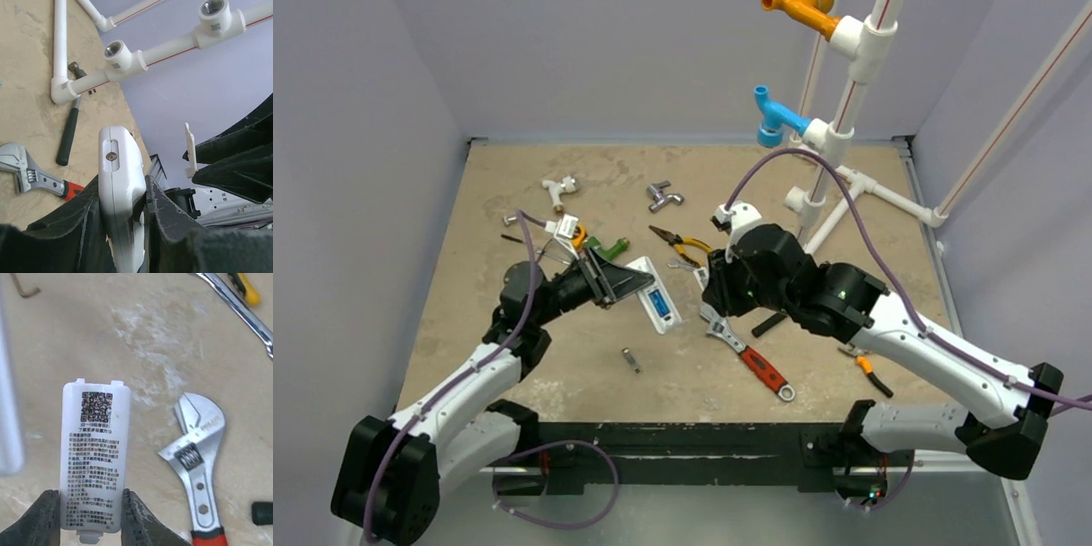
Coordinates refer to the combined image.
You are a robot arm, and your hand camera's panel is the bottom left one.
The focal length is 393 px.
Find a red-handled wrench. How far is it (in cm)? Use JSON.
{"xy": [195, 453], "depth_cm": 35.1}
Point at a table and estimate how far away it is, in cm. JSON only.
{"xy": [113, 345], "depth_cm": 38.6}
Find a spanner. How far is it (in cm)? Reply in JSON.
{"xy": [235, 300], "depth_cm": 36.1}
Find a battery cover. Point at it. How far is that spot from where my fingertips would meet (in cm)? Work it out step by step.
Where the fingertips would meet: pixel (92, 500), depth ≈ 14.8 cm
Battery cover: pixel (96, 453), depth ≈ 13.9 cm
Forward = object depth - fingertip depth = 13.9 - 14.8 = -0.9 cm
Right of the fingertips ≈ 0.1 cm
Down from the fingertips ≈ -1.8 cm
Straight-line distance = √(forward² + right² + down²) = √((-0.9)² + 0.1² + (-1.8)²) = 2.0 cm
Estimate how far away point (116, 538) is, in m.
0.375
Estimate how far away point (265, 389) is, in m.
0.354
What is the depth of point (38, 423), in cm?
39.8
